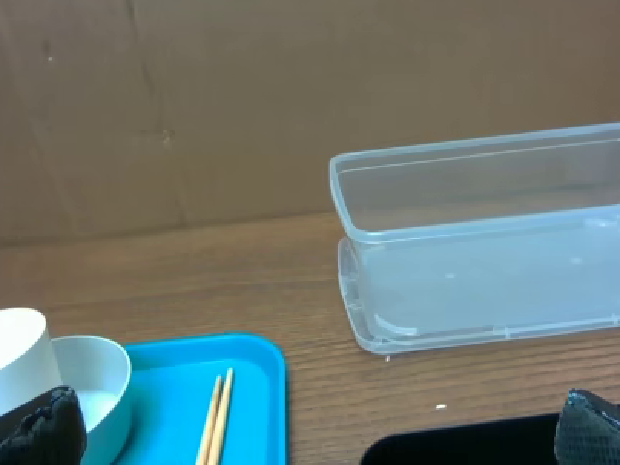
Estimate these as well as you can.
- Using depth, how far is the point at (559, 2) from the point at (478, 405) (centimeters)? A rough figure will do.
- 46 cm
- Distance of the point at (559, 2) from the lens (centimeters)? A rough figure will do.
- 54 cm
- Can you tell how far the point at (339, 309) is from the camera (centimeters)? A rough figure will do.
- 45 cm
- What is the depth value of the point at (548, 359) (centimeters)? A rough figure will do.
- 36 cm
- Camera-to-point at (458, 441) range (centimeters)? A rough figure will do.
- 26 cm
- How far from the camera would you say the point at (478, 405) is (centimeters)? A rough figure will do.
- 33 cm
